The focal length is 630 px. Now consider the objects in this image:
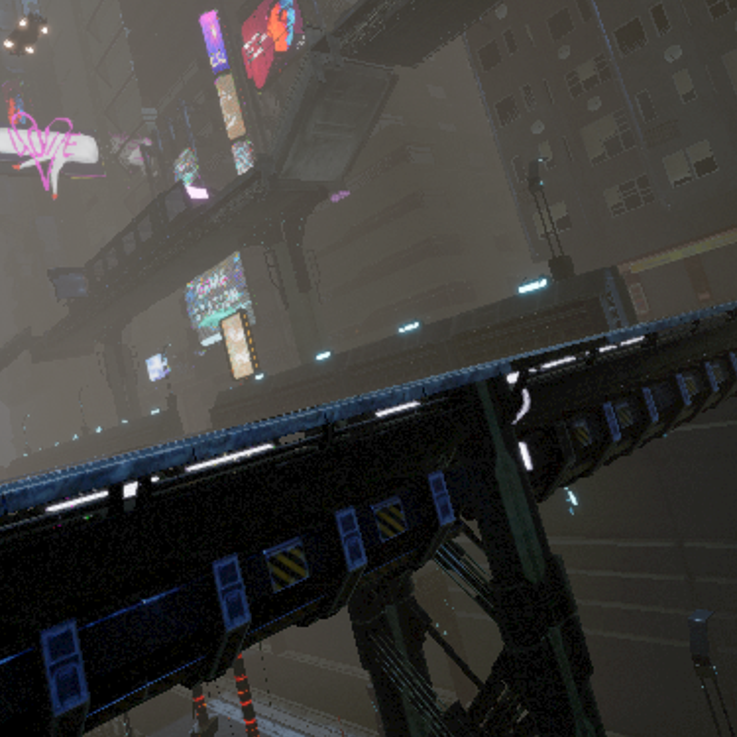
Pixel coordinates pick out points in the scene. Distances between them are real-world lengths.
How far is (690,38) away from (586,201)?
741 cm

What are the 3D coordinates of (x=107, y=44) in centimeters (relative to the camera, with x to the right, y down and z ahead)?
(-3169, -3951, 6901)

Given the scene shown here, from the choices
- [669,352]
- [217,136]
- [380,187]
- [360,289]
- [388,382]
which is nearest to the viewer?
[669,352]

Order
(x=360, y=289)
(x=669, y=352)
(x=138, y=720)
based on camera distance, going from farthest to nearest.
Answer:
(x=360, y=289), (x=138, y=720), (x=669, y=352)

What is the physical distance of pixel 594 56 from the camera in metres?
29.8

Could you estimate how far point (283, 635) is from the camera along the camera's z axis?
34250 millimetres

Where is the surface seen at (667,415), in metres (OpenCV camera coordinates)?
(4.96, 0.70, 11.83)

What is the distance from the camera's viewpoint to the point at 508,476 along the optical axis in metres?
8.03

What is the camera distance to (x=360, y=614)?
9337 mm

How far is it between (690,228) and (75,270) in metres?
40.8

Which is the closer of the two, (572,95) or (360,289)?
(572,95)

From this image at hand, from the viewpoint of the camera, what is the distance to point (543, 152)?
101ft

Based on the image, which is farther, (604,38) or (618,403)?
(604,38)

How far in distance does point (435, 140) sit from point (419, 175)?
366 centimetres

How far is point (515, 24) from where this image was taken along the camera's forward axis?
30.3 metres

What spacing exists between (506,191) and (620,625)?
101 feet

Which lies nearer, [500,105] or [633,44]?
[633,44]

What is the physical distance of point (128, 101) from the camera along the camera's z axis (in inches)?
2698

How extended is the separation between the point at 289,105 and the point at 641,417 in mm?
24238

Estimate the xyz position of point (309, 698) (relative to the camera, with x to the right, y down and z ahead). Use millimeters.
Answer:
(-2811, 14001, 28393)

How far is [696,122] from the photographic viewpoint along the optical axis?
26.4 metres

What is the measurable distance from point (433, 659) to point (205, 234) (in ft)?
80.0

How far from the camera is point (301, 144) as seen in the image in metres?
29.8
